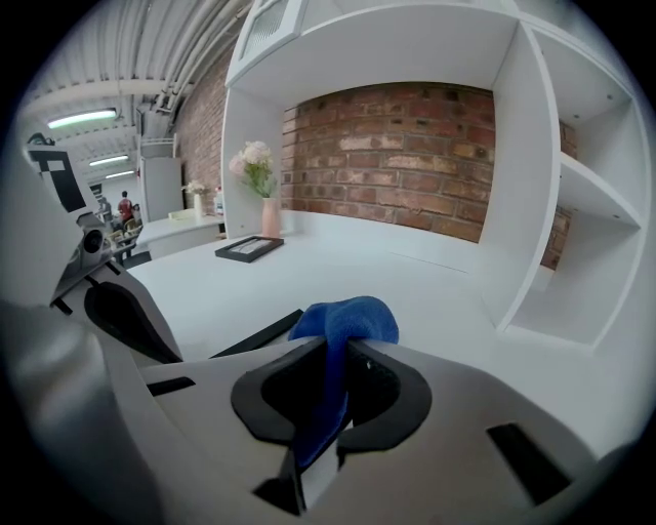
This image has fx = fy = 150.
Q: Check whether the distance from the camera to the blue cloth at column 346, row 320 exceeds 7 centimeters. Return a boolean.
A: True
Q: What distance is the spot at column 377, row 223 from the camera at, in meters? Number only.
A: 0.43
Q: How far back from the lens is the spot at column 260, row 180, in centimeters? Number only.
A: 40
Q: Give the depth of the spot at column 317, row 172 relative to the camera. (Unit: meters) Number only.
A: 0.55
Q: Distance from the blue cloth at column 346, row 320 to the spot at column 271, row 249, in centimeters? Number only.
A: 33
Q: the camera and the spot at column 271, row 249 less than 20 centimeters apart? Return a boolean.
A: False
